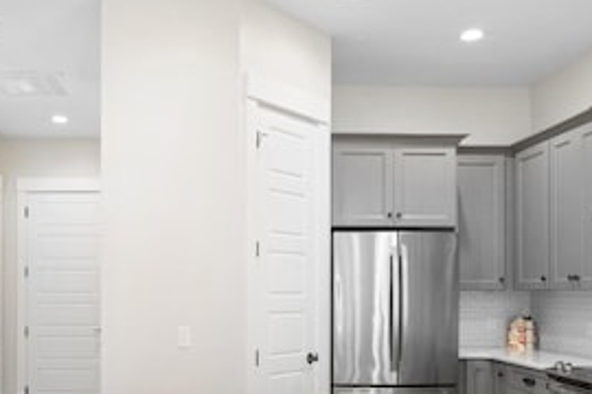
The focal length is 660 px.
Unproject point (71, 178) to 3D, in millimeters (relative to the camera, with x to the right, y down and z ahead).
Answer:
(-2357, -196, 6699)

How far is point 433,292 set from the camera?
4.47m

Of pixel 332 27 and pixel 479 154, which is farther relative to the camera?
pixel 479 154

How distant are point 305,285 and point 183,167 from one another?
1.06 meters

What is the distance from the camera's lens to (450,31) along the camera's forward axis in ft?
14.4

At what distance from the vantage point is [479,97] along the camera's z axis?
5.63 m

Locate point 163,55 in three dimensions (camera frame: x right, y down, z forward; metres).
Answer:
(-0.71, -0.73, 3.50)

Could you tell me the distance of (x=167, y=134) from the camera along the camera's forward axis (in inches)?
136

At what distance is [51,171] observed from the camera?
669 centimetres

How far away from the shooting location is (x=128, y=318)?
129 inches

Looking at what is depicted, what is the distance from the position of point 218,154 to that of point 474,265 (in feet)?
8.05

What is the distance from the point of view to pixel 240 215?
3444mm

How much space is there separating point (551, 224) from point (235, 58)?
2483 mm

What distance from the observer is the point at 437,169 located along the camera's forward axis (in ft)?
15.9

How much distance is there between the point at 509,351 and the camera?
16.4 ft

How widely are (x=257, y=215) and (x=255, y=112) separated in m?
0.54

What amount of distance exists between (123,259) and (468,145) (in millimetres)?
3060

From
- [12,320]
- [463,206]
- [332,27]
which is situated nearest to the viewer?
[332,27]

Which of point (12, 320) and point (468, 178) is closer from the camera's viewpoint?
point (468, 178)

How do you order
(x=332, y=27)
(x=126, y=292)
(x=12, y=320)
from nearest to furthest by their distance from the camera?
(x=126, y=292), (x=332, y=27), (x=12, y=320)

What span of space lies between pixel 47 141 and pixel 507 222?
4472 millimetres

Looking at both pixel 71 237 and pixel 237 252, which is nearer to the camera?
pixel 237 252

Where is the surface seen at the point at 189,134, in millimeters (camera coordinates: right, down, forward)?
(-567, -317, 3461)
